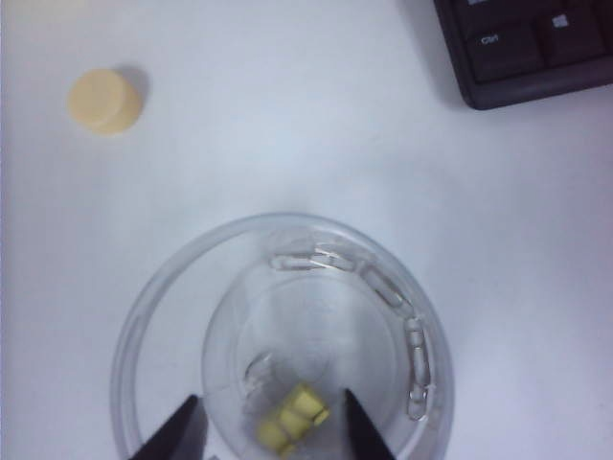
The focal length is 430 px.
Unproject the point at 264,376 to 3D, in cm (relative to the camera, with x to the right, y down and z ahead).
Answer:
(-2.1, 6.2, 18.7)

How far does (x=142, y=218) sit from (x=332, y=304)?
0.103 meters

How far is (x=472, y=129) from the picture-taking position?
194 millimetres

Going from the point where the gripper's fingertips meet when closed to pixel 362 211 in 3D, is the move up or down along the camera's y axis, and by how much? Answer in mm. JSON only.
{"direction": "up", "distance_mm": 47}

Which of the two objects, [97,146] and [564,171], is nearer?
[564,171]

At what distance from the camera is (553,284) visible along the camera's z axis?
0.176 metres

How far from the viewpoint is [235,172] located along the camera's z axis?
209mm

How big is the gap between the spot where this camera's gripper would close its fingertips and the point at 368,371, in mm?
94

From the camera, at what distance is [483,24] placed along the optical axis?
0.182 metres

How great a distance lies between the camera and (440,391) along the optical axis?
175 millimetres

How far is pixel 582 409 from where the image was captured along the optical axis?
0.166m

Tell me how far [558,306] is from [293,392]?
0.371 ft

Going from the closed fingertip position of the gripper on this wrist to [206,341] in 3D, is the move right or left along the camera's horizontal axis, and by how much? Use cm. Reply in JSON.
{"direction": "left", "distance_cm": 3.9}

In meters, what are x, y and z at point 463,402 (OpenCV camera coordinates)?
(0.059, 0.068, 0.173)

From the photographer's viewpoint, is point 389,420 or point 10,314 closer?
point 389,420

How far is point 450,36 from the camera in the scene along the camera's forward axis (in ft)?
0.611

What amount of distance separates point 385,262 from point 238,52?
12.9 cm

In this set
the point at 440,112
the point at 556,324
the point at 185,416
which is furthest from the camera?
the point at 440,112

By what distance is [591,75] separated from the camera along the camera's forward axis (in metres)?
0.172

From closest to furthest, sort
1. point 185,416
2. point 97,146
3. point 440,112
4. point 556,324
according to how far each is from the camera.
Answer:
point 185,416 → point 556,324 → point 440,112 → point 97,146

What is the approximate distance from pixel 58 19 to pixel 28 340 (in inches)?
6.97

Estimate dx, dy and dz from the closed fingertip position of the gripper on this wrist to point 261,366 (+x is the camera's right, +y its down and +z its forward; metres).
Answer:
(-0.014, 0.021, 0.093)

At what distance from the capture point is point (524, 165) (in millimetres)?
187

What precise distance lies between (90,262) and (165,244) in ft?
0.128

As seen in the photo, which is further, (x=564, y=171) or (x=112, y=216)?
(x=112, y=216)

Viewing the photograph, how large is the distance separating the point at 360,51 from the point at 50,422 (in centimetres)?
22.6

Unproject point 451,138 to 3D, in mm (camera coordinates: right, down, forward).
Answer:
(61, -41, 195)
